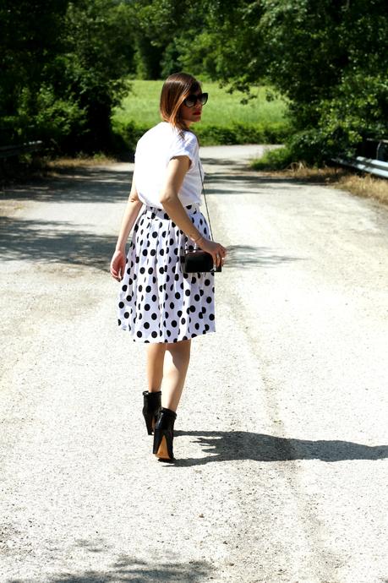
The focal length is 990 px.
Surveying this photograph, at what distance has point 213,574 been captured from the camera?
350 centimetres

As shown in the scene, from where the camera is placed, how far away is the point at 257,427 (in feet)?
17.5

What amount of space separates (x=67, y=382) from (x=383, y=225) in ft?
31.5

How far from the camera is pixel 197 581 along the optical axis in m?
3.44

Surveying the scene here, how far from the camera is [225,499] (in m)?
4.25

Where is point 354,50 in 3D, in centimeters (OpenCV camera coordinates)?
(417, -626, 2558)

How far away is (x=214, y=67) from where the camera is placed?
111 ft

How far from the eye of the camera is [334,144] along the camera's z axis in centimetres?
2491

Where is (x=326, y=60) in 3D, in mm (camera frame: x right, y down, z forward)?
(3593, -6259, 26703)

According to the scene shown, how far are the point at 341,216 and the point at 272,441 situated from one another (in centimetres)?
1114

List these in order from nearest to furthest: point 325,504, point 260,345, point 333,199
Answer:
point 325,504, point 260,345, point 333,199

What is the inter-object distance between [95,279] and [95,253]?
1680 mm

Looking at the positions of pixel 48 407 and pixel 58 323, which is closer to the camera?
pixel 48 407

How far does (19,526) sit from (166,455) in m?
1.00

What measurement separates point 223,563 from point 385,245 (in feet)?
31.1

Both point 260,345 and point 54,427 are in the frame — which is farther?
point 260,345

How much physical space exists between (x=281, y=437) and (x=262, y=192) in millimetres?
16468

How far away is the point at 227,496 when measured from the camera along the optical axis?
429 centimetres

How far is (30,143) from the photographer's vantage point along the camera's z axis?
25.1m

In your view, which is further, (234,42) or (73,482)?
(234,42)

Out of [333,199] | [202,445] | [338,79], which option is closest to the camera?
[202,445]

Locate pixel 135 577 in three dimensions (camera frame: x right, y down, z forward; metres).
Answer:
(-0.20, 1.00, 3.46)

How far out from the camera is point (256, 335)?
7.55 meters
